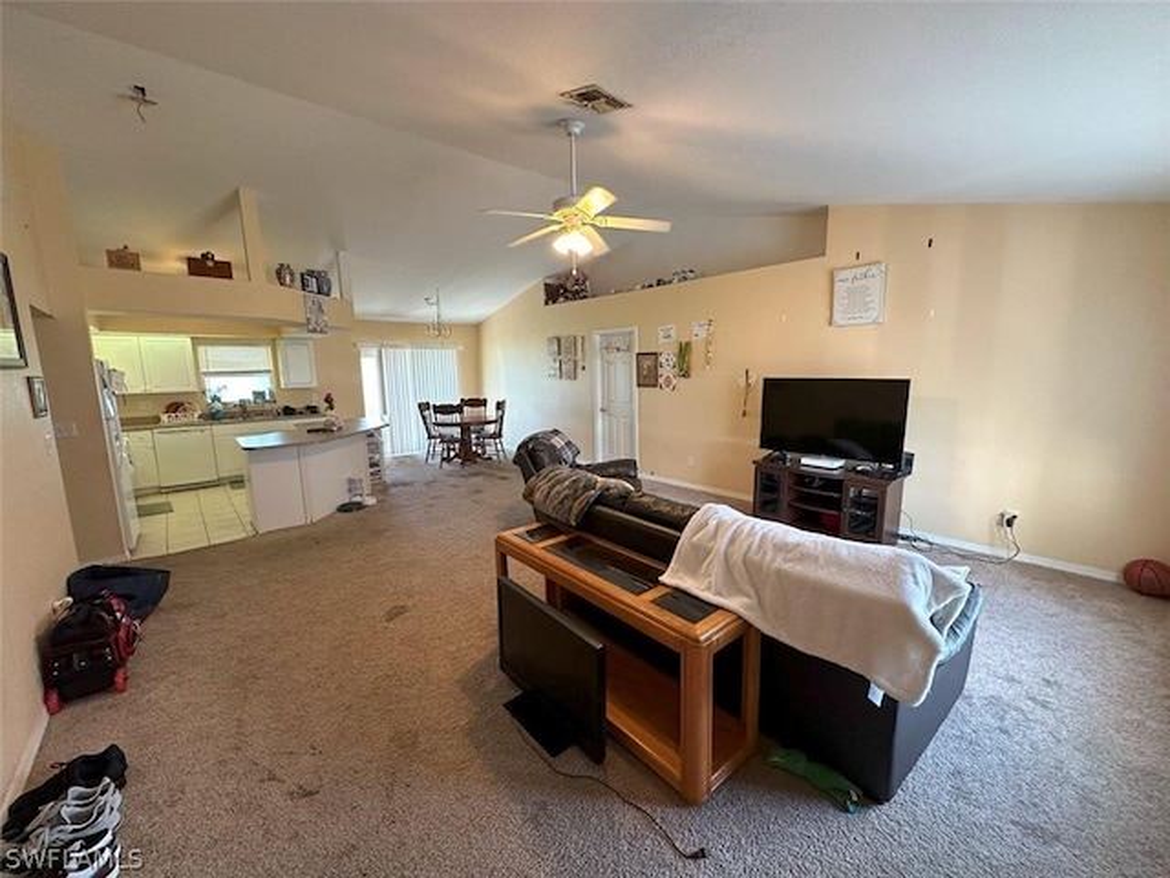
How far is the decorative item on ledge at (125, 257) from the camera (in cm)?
378.0
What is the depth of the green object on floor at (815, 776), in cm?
163.8
